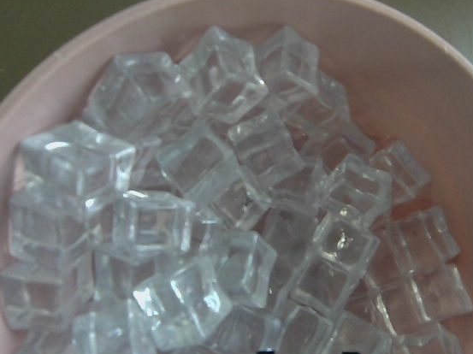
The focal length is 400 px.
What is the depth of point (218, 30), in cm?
13.4
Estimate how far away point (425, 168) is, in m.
0.19
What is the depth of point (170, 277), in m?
0.14
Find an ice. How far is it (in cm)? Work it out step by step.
Pixel: (185, 303)
Opposite edges: (150, 322), (221, 290)
Apparent size = sqrt((221 - 150)^2 + (322 - 290)^2) = 78 px
Physical size: about 2.7 cm
Distance from the camera = focal length * physical size / apparent size = 400 * 2.7 / 78 = 13.8 cm
